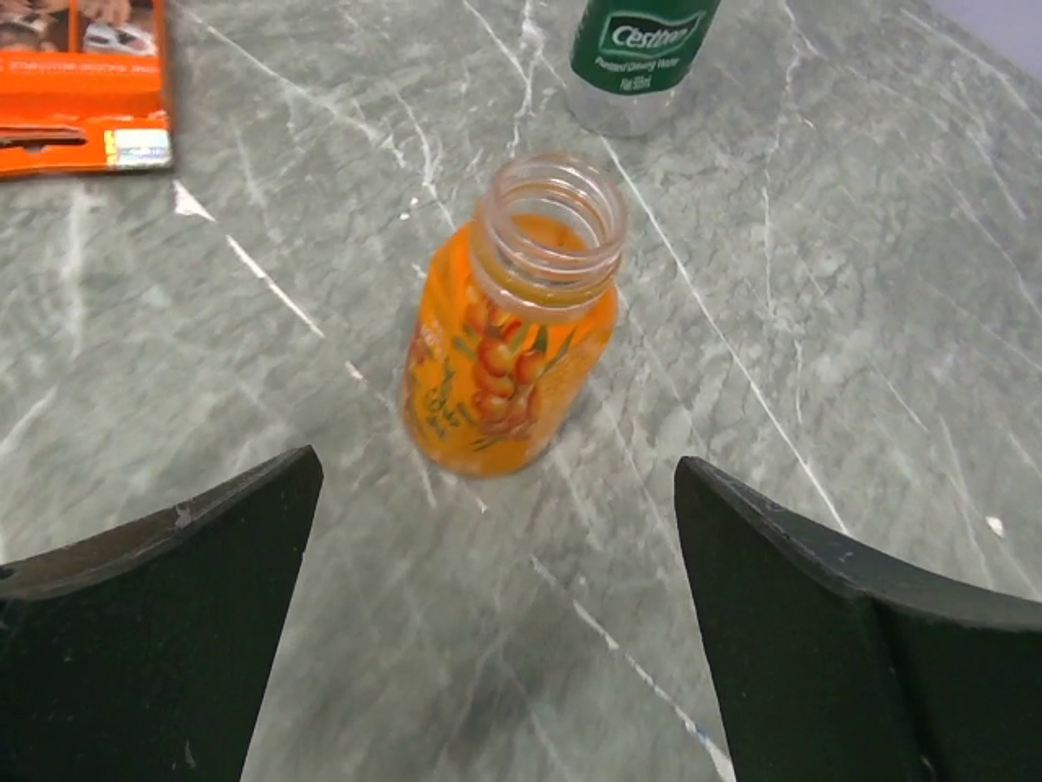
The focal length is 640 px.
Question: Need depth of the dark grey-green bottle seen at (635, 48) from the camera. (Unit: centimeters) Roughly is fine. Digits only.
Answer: 30

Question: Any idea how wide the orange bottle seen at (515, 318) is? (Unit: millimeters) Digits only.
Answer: 56

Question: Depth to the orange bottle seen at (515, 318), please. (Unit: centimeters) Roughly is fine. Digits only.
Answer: 17

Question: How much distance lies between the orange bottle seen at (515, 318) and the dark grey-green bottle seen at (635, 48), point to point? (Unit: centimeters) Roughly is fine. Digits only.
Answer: 20

